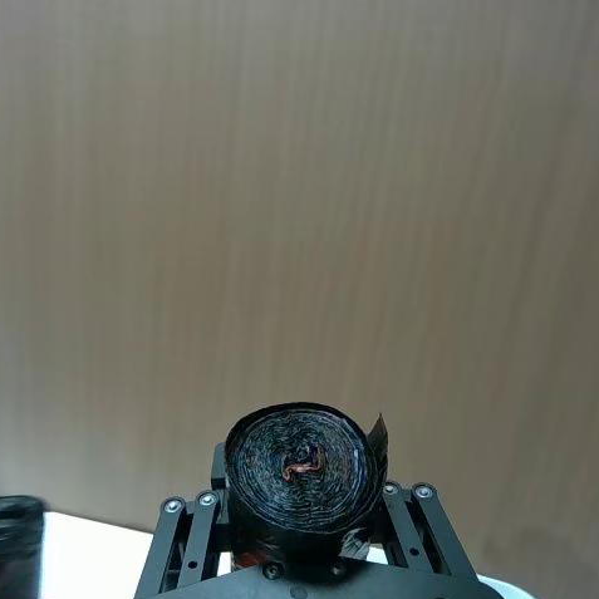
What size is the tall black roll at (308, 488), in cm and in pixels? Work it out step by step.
True span ~ 4.3 cm
Opposite edges: (302, 402), (314, 561)
Span in the image = sqrt((314 - 302)**2 + (561 - 402)**2) = 159 px
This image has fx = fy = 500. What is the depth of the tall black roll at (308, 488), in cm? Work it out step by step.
Distance from the camera = focal length * true span / span in the image = 500 * 4.3 / 159 = 13.5 cm
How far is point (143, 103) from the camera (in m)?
0.393
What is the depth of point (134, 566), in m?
0.475
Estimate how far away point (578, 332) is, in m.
0.387
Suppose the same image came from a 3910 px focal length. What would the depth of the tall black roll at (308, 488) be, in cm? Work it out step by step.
Distance from the camera = focal length * true span / span in the image = 3910 * 4.3 / 159 = 105.7 cm
